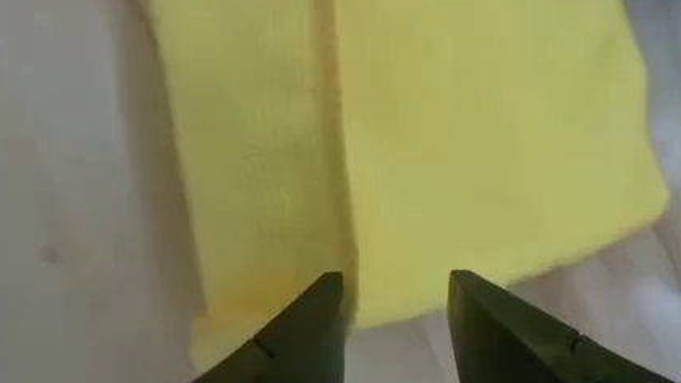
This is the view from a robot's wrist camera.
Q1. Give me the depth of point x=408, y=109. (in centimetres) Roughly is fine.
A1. 18 cm

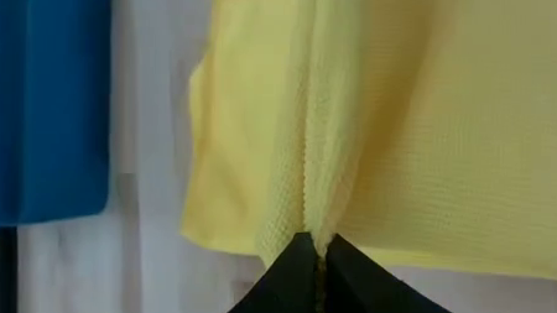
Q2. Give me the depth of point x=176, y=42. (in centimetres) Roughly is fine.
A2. 29 cm

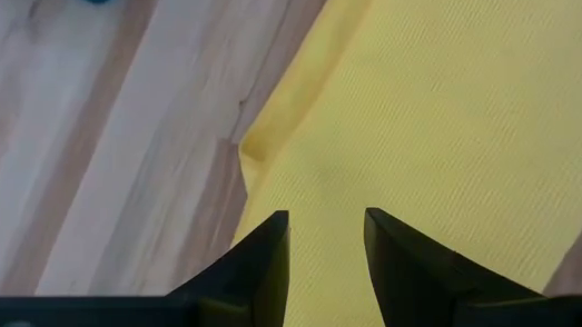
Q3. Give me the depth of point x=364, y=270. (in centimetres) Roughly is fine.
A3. 18 cm

